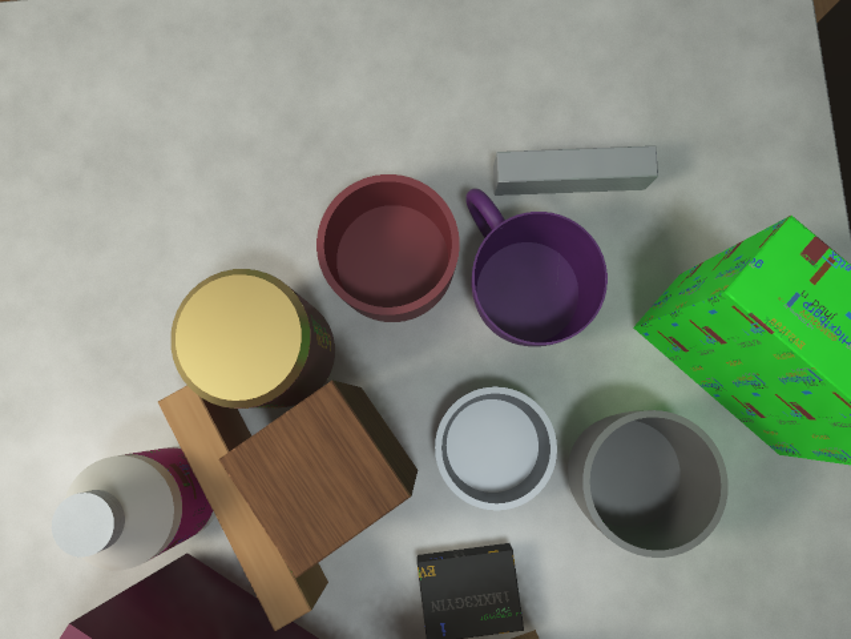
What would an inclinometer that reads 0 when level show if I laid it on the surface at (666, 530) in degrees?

Roughly 87°.

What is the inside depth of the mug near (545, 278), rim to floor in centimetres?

Roughly 5.8 cm.

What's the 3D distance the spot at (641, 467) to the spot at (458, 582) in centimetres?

Roughly 13.7 cm.

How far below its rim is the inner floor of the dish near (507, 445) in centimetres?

Roughly 2.9 cm.

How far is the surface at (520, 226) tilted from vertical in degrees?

Roughly 4°.

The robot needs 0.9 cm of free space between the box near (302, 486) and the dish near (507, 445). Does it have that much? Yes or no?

Yes.

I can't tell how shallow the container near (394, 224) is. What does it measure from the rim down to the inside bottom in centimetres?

Roughly 5.1 cm.

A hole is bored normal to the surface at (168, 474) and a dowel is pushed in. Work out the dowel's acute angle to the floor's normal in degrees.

Roughly 89°.

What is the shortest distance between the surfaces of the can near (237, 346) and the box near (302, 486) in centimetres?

Roughly 1.3 cm.

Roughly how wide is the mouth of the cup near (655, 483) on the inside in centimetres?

Roughly 7.3 cm.

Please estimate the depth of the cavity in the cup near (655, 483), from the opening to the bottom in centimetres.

Roughly 6.2 cm.

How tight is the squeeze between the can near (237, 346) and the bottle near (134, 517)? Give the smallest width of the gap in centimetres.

Roughly 4.6 cm.

